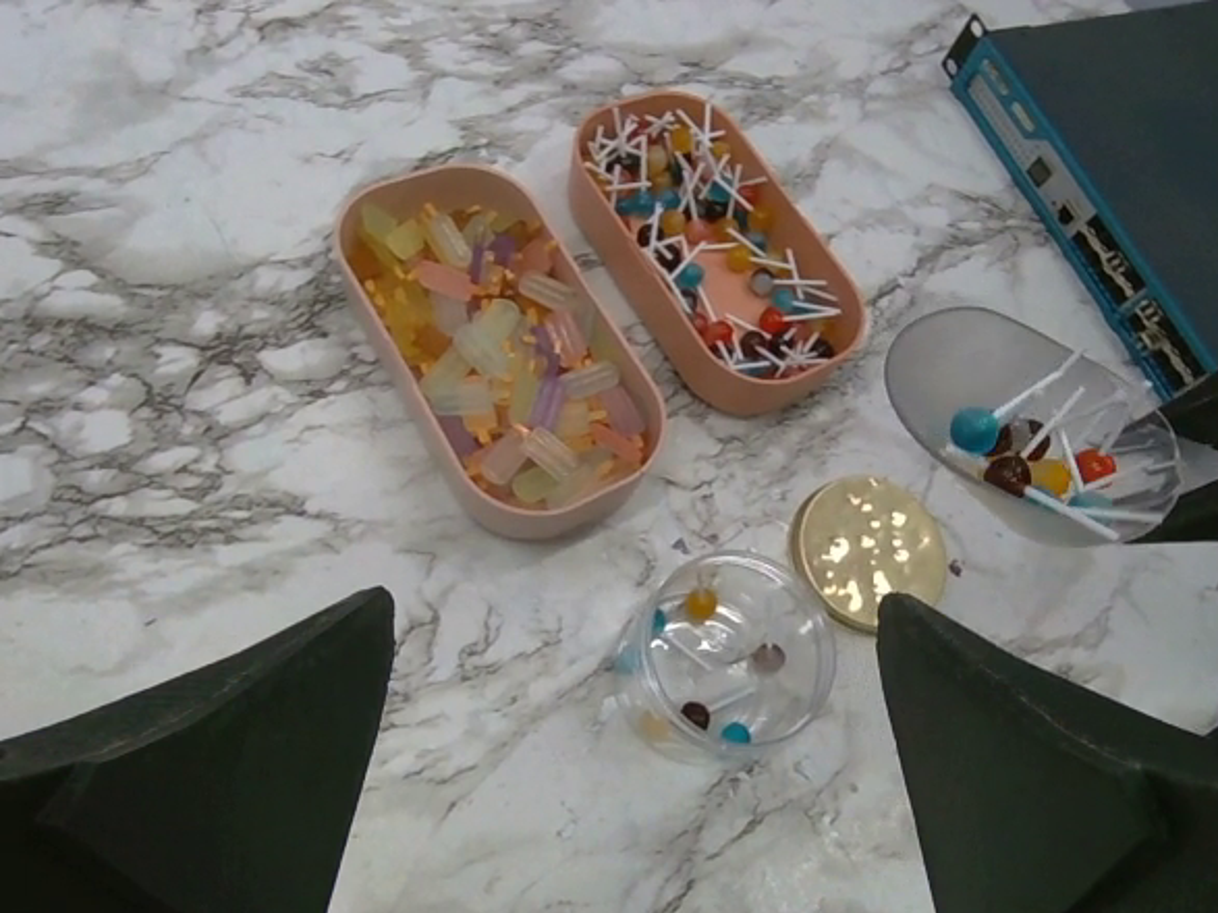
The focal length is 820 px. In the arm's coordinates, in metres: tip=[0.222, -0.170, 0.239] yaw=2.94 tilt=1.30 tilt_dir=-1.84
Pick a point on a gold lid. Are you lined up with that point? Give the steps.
Gold lid: pixel (864, 540)
Spot straight below the gripper: (530, 760)
Error right in the picture ≈ 0.162 m
Error up in the picture ≈ 0.113 m
Picture right, in the arm's axes = (cos(yaw), sin(yaw)) = (cos(2.94), sin(2.94)) = (-0.980, 0.200)
Picture up, in the arm's axes = (-sin(yaw), cos(yaw)) = (-0.200, -0.980)
Move = error right · picture right + error up · picture up = 0.162 · (-0.980, 0.200) + 0.113 · (-0.200, -0.980) = (-0.181, -0.078) m
Goal = tip + move = (0.222, -0.170) + (-0.181, -0.078) = (0.041, -0.248) m
Length of the move = √((-0.181)² + (-0.078)²) = 0.197 m
Lined up (within 0.02 m)? 0.197 ≥ 0.02, so no
